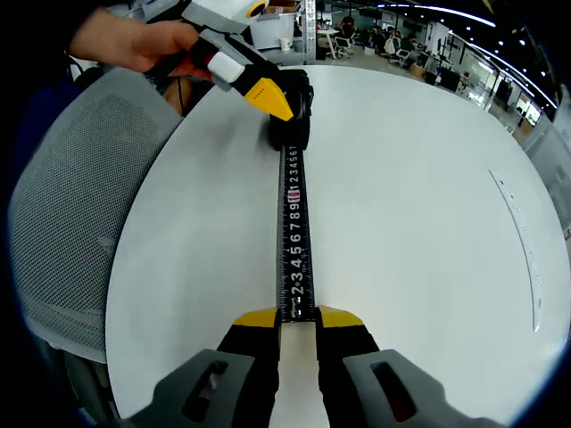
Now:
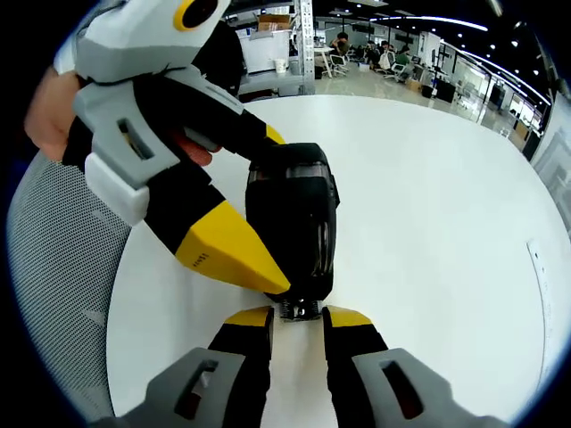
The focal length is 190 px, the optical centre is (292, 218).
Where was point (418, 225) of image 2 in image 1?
[374, 128]
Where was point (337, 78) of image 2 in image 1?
[341, 59]
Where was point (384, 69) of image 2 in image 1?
[389, 54]
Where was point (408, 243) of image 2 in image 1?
[365, 134]
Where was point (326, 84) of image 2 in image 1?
[329, 64]
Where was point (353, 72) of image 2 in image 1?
[358, 55]
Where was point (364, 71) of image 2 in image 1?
[369, 55]
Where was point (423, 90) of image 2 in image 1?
[427, 76]
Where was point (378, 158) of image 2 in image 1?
[352, 99]
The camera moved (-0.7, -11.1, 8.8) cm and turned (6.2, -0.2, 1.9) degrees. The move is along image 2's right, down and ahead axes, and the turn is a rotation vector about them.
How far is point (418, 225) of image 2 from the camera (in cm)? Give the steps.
In image 1: (374, 128)
Lens distortion: too large to triangulate
Estimated depth ≈ 15.2 cm
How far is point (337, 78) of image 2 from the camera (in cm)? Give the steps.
In image 1: (341, 59)
Lens distortion: too large to triangulate
Estimated depth ≈ 322.5 cm
